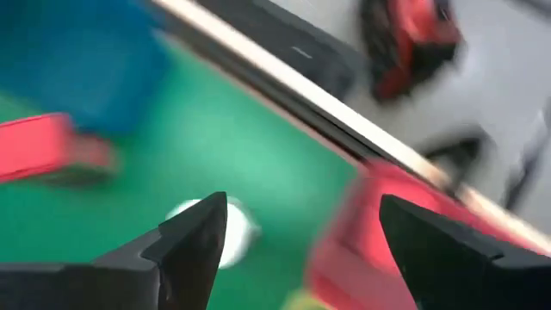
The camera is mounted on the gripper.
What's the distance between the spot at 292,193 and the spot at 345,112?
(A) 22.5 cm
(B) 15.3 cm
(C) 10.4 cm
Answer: (C) 10.4 cm
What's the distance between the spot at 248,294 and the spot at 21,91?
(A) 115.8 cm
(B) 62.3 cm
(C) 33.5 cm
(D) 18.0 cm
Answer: (C) 33.5 cm
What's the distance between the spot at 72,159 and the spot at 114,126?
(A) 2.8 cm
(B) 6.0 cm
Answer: (B) 6.0 cm
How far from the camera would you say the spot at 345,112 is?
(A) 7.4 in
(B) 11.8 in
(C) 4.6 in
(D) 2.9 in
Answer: (B) 11.8 in
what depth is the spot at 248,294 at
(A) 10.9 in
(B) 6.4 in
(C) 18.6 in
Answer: (A) 10.9 in
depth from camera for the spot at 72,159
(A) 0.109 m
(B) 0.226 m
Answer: (B) 0.226 m
